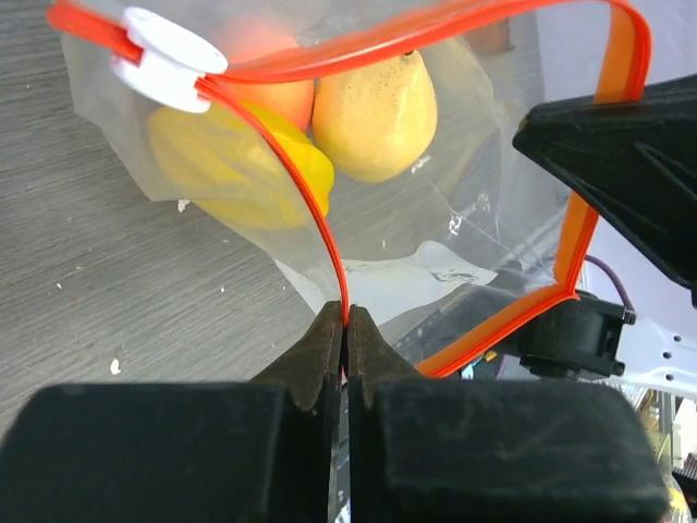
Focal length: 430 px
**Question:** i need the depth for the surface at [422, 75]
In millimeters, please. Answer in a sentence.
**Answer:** The surface at [422, 75] lies at roughly 230 millimeters from the camera.

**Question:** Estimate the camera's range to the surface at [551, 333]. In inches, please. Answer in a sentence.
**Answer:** Relative to the camera, the surface at [551, 333] sits at a depth of 15.5 inches.

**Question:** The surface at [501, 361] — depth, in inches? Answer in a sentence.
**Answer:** Looking through the camera, the surface at [501, 361] is about 21.5 inches away.

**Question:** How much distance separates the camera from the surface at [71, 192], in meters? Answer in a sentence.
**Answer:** From where the picture was taken, the surface at [71, 192] is about 0.231 meters away.

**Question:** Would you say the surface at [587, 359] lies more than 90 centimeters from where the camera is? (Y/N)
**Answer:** N

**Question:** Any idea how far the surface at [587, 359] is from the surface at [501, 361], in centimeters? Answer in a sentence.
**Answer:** The distance from the surface at [587, 359] to the surface at [501, 361] is 17.7 centimeters.

